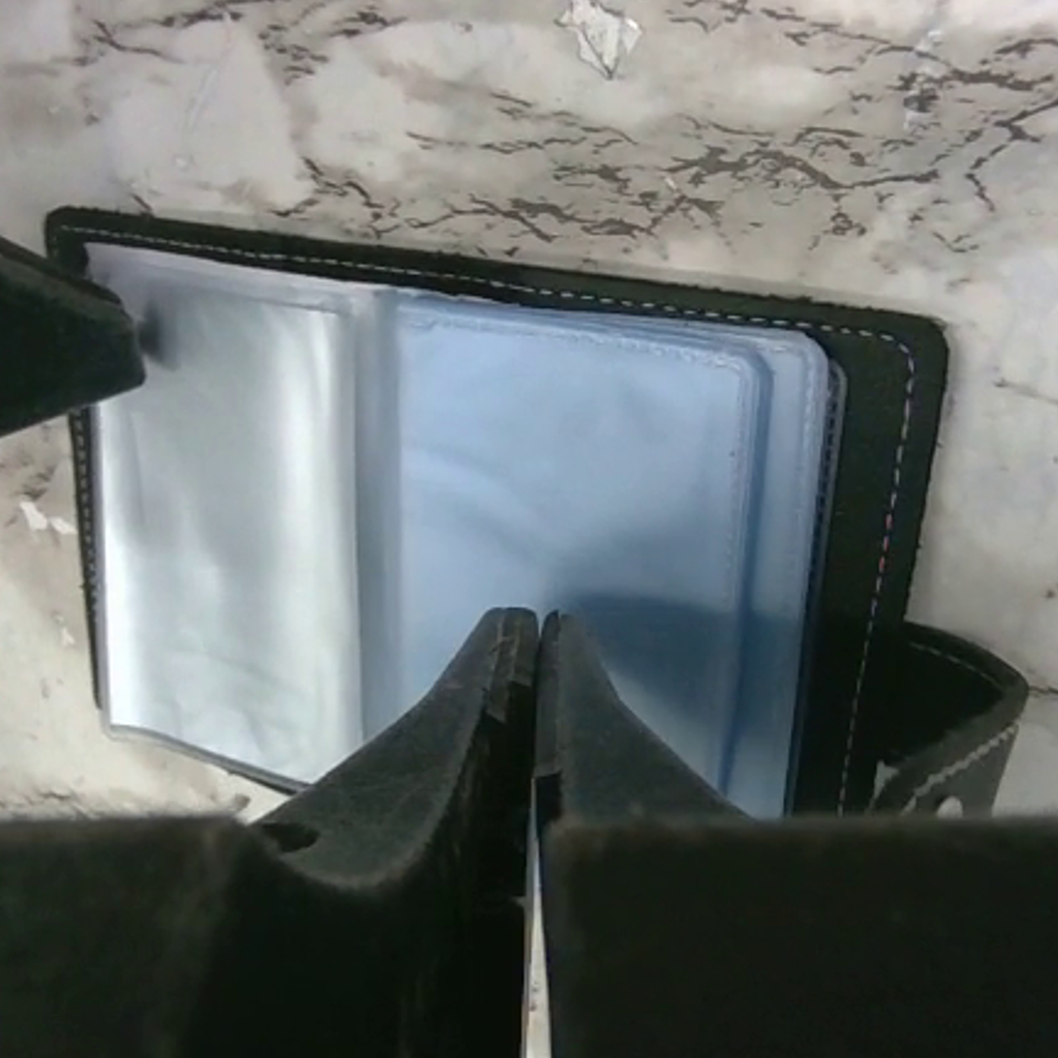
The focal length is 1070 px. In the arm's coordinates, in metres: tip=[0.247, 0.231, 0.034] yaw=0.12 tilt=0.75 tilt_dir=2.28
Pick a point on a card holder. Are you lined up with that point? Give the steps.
Card holder: at (268, 495)
Spot straight below the gripper: (597, 594)
Gap right in the image ≈ -0.058 m
Gap up in the image ≈ 0.011 m
Image right, in the arm's axes = (cos(yaw), sin(yaw)) = (cos(0.12), sin(0.12)) = (0.993, 0.120)
Image up, in the arm's axes = (-sin(yaw), cos(yaw)) = (-0.120, 0.993)
Move = gap right * image right + gap up * image up = -0.058 * (0.993, 0.120) + 0.011 * (-0.120, 0.993) = (-0.059, 0.004) m
Goal = tip + move = (0.247, 0.231) + (-0.059, 0.004) = (0.188, 0.235) m
Length of the move = sqrt((-0.059)^2 + 0.004^2) = 0.059 m
Lined up (within 0.02 m)? 0.059 >= 0.02, so no
